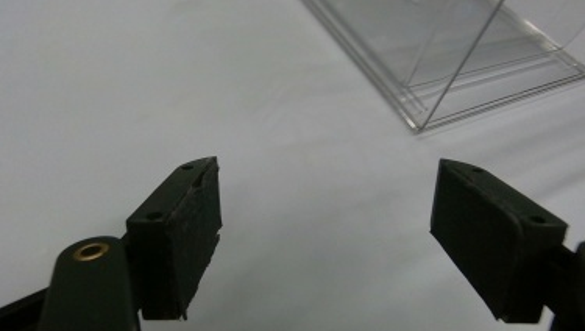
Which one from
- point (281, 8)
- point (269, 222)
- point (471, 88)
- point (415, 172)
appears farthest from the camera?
point (281, 8)

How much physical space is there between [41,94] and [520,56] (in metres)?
0.29

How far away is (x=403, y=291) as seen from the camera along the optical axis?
0.13 m

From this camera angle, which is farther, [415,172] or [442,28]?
[442,28]

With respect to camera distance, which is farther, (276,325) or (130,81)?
(130,81)

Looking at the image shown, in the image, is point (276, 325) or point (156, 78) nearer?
point (276, 325)

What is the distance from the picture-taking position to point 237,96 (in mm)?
174

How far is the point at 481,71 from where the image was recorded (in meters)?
0.21

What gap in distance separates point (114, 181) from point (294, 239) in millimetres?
77

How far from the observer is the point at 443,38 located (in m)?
0.23

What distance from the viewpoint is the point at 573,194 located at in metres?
0.16

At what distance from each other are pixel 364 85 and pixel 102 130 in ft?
0.45

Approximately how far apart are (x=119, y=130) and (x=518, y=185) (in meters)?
0.19

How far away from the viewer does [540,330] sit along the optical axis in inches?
4.21

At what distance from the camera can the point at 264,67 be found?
0.621 feet

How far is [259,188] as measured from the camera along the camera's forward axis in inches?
5.69

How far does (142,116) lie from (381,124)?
0.12 meters

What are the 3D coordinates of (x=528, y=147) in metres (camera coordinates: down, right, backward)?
(-0.010, 0.125, -0.178)

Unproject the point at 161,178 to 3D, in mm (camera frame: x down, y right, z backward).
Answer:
(5, -55, -141)

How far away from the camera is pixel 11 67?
16.7cm

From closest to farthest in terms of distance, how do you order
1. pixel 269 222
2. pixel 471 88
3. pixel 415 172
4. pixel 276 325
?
1. pixel 276 325
2. pixel 269 222
3. pixel 415 172
4. pixel 471 88

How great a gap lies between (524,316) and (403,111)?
127 mm

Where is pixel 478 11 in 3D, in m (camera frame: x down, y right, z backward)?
(-0.118, 0.143, -0.256)
